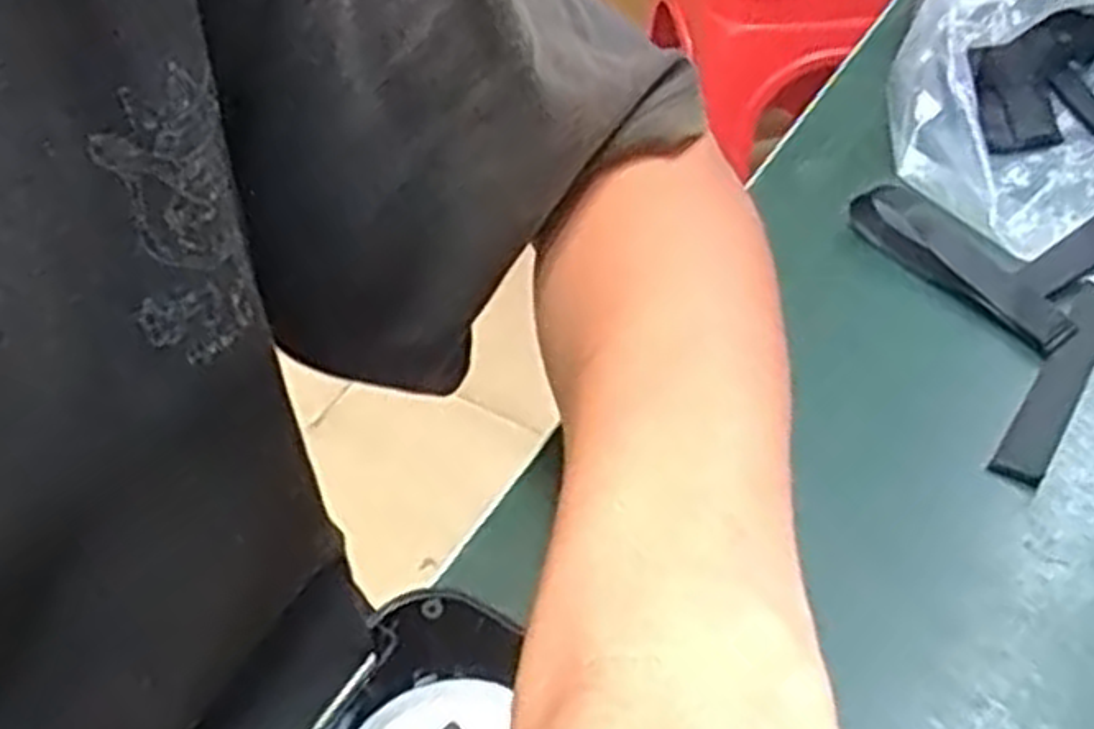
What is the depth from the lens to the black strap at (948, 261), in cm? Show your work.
Edges: (859, 194), (1066, 340)
Actual size across the line of sight ≈ 9.4 cm
Apparent size = √((1066 - 859)² + (340 - 194)²) = 253 px
Focal length ≈ 1140 px
Distance from the camera = focal length · actual size / apparent size = 1140 · 9.4 / 253 = 42.4 cm
